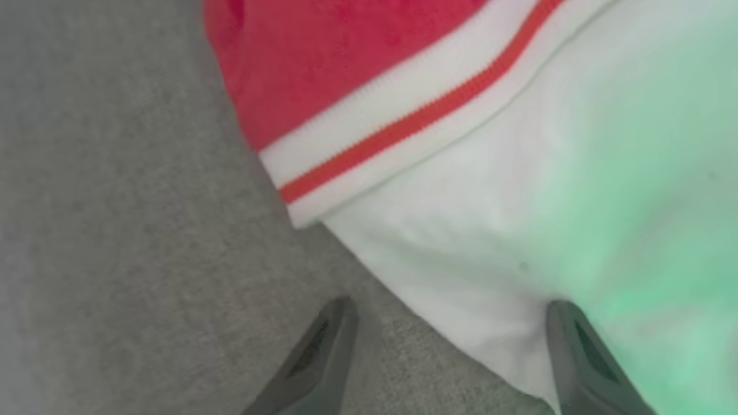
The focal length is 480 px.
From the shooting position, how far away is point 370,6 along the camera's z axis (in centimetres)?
9.8

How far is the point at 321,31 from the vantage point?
0.10m

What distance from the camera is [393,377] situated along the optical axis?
0.12 meters

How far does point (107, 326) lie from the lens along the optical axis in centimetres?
12.9

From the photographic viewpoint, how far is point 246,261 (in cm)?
12.3

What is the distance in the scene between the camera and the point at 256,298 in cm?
12.3
